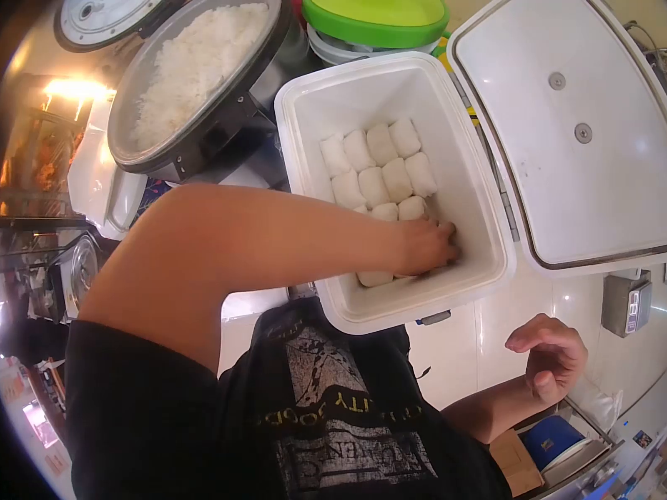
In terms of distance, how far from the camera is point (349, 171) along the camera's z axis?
16.78 inches

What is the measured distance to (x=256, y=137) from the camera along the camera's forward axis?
0.890ft

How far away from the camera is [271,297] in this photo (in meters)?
0.541

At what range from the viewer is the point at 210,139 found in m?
0.247

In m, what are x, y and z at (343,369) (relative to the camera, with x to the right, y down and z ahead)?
(0.007, 0.116, 0.232)

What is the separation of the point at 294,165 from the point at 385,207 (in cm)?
18.8

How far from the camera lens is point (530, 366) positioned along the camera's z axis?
221mm

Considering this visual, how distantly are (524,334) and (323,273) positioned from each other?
0.199 m

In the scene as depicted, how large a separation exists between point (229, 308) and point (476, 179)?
54.8 cm

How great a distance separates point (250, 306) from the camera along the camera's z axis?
1.791 feet

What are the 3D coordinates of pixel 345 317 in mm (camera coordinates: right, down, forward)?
(12, 72, 269)

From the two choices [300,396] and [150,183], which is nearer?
[300,396]

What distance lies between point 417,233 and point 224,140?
0.250m

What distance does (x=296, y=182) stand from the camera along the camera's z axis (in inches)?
10.94

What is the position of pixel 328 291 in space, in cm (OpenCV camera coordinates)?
(-0.5, 4.5, 27.3)

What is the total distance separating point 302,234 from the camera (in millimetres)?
186

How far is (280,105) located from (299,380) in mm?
318

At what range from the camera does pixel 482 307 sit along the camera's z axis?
4.318 feet

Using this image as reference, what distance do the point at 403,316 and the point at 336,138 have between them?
1.055ft
